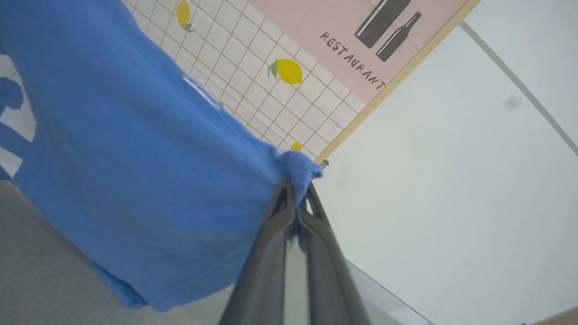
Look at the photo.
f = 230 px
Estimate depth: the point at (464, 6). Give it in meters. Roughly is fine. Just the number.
0.44
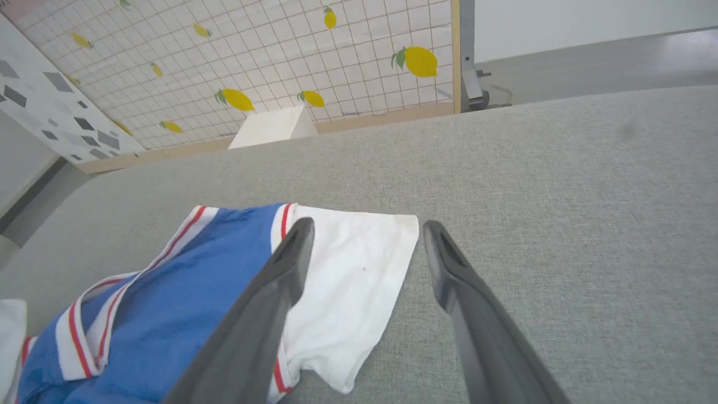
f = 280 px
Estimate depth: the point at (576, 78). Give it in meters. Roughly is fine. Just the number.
0.88
